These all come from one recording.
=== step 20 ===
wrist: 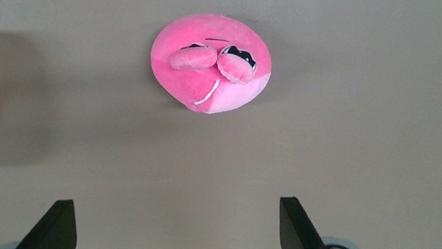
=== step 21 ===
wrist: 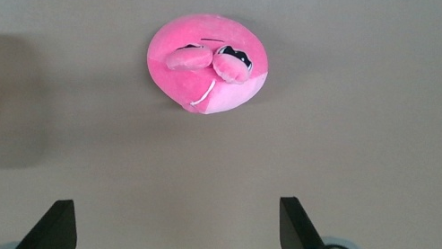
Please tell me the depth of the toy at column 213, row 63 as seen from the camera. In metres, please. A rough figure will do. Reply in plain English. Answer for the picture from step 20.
I'd estimate 0.46 meters.
